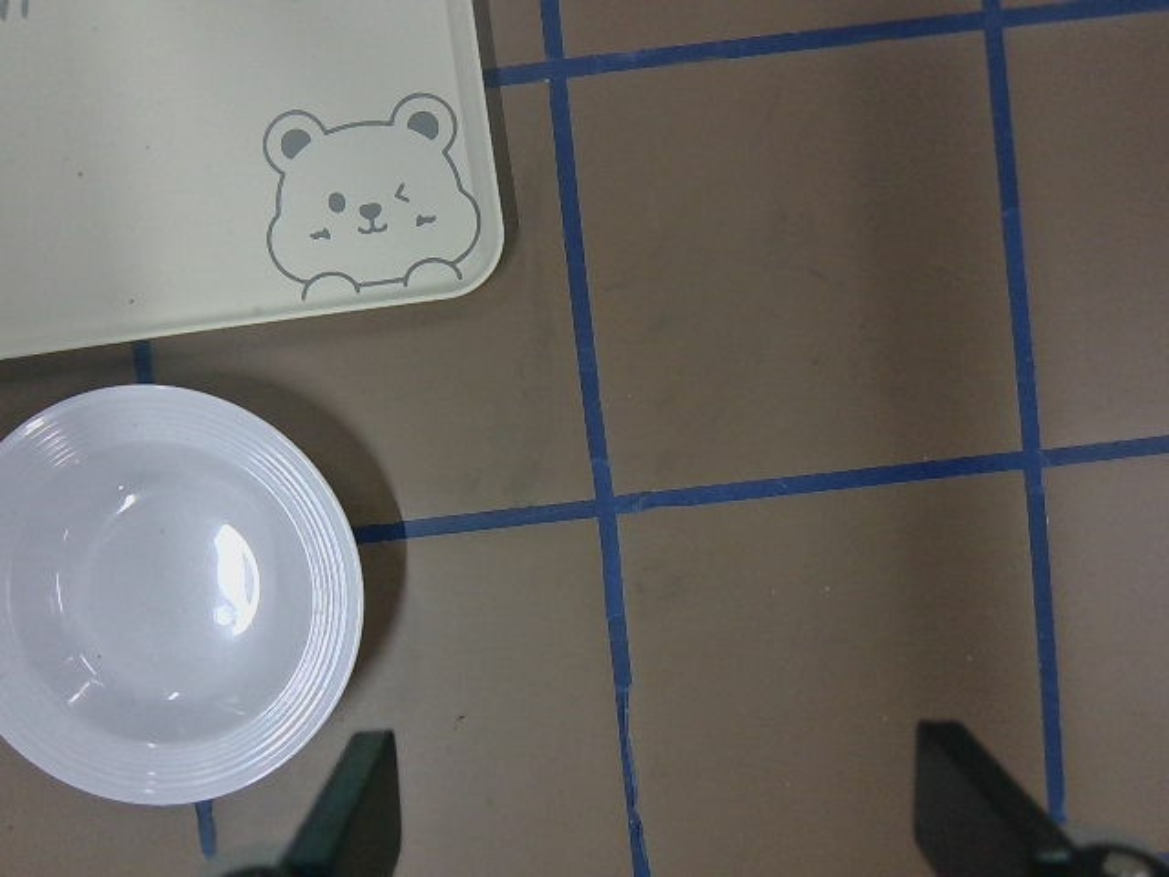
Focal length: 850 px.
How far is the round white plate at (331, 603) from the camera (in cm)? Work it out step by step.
Actual size ~ 22.4 cm
Edges: (181, 390), (181, 803)
Size in pixels = 803 - 390 = 413 px
Distance from the camera = focal length * actual size / size in pixels = 850 * 22.4 / 413 = 46.1 cm
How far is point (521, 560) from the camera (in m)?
0.478
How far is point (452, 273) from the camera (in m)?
0.464
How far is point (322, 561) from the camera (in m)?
0.449
